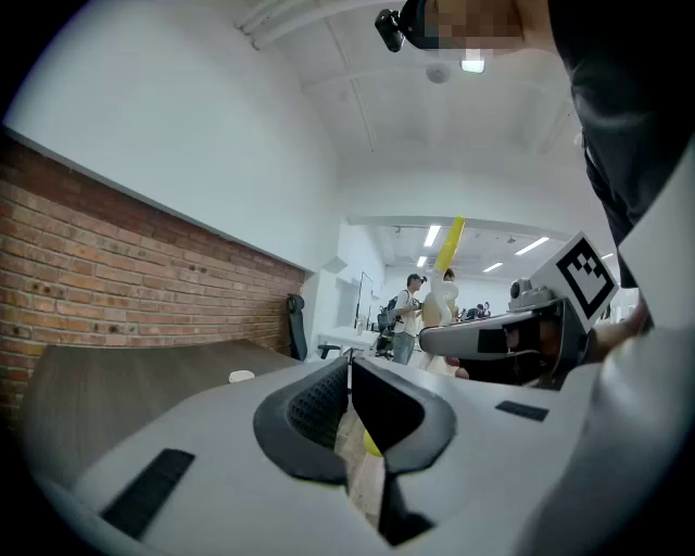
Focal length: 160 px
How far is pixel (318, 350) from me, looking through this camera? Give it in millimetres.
1710

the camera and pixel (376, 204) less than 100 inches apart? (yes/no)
yes

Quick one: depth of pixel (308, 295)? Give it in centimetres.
174.4

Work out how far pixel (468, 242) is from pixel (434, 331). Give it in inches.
188.7

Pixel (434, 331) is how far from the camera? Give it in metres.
0.135

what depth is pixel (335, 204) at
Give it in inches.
77.4

